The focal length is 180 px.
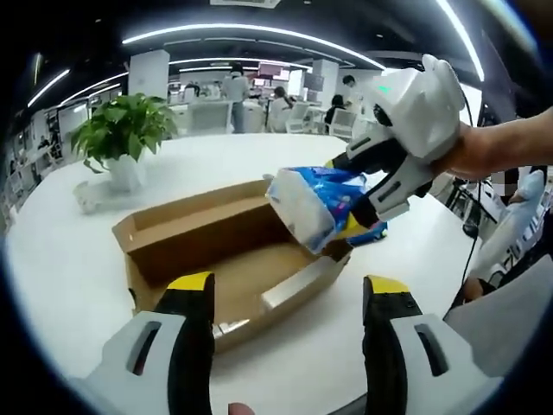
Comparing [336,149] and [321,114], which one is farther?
[321,114]

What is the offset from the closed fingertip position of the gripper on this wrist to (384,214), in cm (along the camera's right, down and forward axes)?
(9.6, -3.7, 3.0)

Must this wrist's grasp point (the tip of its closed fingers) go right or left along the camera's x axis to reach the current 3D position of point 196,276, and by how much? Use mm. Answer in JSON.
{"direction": "left", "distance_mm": 52}

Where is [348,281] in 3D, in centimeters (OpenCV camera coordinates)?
(11.6, 14.6, 29.5)

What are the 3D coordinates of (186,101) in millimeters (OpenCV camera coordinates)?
(-2804, -2830, 4130)

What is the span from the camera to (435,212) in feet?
1.75

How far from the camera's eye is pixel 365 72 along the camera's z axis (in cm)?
475.6

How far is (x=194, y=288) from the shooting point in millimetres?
83

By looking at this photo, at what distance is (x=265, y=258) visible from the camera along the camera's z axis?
1.053 feet

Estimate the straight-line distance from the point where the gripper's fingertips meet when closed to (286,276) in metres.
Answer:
0.19

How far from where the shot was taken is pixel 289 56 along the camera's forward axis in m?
4.94

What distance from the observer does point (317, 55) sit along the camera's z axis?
4668 mm

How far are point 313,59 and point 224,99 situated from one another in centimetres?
468.5

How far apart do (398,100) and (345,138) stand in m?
3.38

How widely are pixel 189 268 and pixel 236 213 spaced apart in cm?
12.6

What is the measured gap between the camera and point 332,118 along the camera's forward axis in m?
2.96

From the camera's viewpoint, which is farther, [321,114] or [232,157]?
[321,114]

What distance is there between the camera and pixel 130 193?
425mm

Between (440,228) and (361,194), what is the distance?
1.734ft

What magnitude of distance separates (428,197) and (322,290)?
698 millimetres

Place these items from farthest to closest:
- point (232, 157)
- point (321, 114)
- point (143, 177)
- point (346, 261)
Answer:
point (321, 114), point (232, 157), point (143, 177), point (346, 261)

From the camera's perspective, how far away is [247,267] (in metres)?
0.30

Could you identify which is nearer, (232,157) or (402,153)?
(402,153)

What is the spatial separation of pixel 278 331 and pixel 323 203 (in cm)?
19.4

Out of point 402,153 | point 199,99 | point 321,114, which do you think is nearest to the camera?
point 402,153

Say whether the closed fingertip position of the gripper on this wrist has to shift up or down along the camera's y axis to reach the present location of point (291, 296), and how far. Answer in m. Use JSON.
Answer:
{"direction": "down", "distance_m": 0.067}

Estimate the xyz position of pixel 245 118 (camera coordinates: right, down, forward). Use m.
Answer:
(-0.668, -1.416, 2.907)
